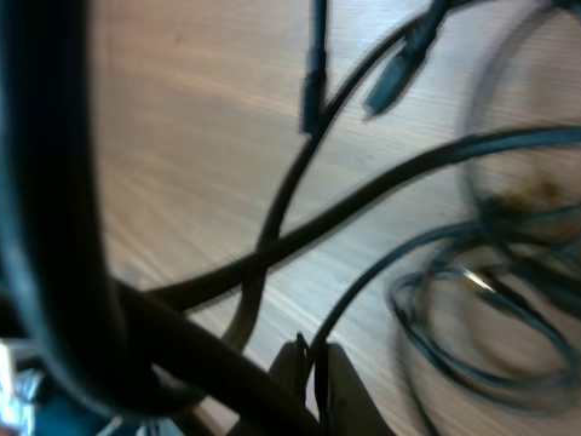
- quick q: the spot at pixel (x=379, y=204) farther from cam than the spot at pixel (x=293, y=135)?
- No
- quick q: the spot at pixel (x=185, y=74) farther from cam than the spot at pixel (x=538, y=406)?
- Yes
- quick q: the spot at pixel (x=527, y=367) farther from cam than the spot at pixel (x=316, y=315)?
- No
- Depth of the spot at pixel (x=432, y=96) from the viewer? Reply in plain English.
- I'd estimate 20.9 cm.
